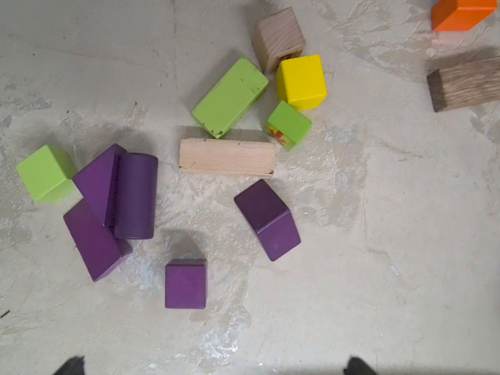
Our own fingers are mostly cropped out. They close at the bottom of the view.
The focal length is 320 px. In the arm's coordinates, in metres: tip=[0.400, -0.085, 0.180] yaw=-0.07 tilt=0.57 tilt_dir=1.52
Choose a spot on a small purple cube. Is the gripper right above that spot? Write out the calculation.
Small purple cube: at (185, 272)
Going straight down, the gripper lands at: (218, 281)
Error right in the image ≈ -0.024 m
Error up in the image ≈ 0.010 m
Image right, in the arm's axes = (cos(yaw), sin(yaw)) = (cos(-0.07), sin(-0.07)) = (0.998, -0.070)
Image up, in the arm's axes = (-sin(yaw), cos(yaw)) = (0.070, 0.998)
Move = error right × image right + error up × image up = -0.024 × (0.998, -0.070) + 0.010 × (0.070, 0.998) = (-0.023, 0.012) m
New position = tip + move = (0.400, -0.085) + (-0.023, 0.012) = (0.377, -0.073) m
Length of the move = √((-0.023)² + 0.012²) = 0.026 m
Lined up (within 0.02 m)? 0.026 ≥ 0.02, so no
